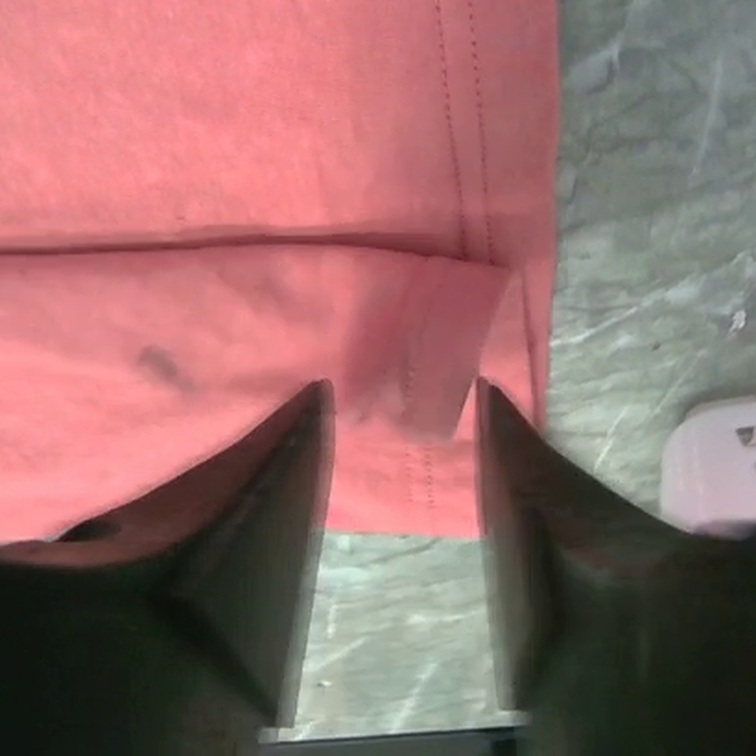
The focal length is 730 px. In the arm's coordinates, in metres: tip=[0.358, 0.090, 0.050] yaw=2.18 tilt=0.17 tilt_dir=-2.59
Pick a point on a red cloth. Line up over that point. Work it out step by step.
Red cloth: pixel (275, 82)
Where the gripper would land: (403, 334)
Error right in the image ≈ -0.024 m
Error up in the image ≈ 0.052 m
Image right, in the arm's axes = (cos(yaw), sin(yaw)) = (cos(2.18), sin(2.18)) = (-0.572, 0.820)
Image up, in the arm's axes = (-sin(yaw), cos(yaw)) = (-0.820, -0.572)
Move = error right * image right + error up * image up = -0.024 * (-0.572, 0.820) + 0.052 * (-0.820, -0.572) = (-0.029, -0.049) m
Goal = tip + move = (0.358, 0.090) + (-0.029, -0.049) = (0.329, 0.041) m
Length of the move = sqrt((-0.029)^2 + (-0.049)^2) = 0.057 m
Lined up already (within 0.02 m)? 0.057 >= 0.02, so no
